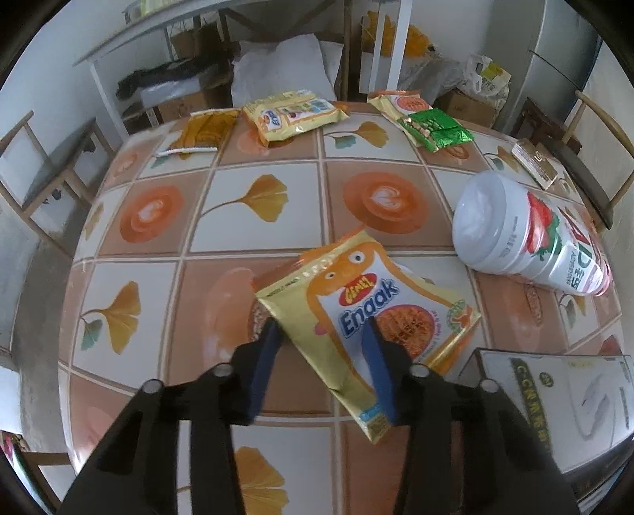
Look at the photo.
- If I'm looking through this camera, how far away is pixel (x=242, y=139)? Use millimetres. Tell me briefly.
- From where the picture was taken, pixel (x=242, y=139) is about 233 millimetres away.
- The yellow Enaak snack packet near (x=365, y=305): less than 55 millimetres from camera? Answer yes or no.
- no
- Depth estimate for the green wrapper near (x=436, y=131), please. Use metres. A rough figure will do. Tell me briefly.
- In camera coordinates, the green wrapper near (x=436, y=131) has a depth of 0.20 metres.
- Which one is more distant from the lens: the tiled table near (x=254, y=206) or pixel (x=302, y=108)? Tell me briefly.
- Of the tiled table near (x=254, y=206) and pixel (x=302, y=108), the camera is farther from pixel (x=302, y=108).
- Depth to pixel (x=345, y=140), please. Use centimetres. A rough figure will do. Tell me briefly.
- The z-distance from the camera to pixel (x=345, y=140) is 23 centimetres.
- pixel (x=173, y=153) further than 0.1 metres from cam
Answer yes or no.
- yes
